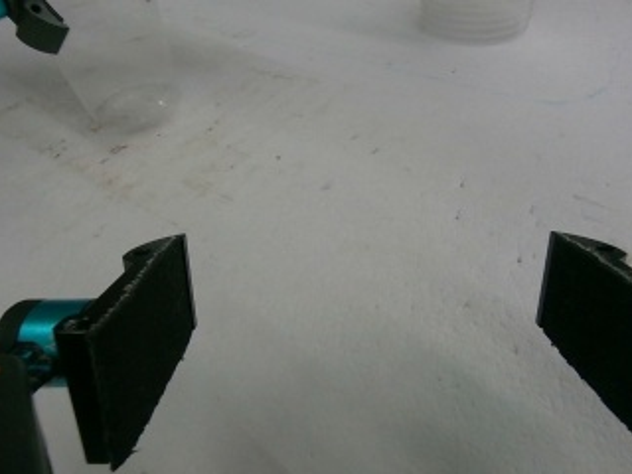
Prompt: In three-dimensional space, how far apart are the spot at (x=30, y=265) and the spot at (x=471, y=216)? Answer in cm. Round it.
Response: 17 cm.

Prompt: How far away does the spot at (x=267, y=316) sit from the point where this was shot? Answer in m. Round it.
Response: 0.14 m.

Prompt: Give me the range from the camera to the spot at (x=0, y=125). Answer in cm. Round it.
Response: 24 cm.

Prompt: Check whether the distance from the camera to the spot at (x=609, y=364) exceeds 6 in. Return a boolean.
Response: False

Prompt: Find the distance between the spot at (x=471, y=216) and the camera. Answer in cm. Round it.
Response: 16 cm.

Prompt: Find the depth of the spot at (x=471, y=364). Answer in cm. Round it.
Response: 12 cm.

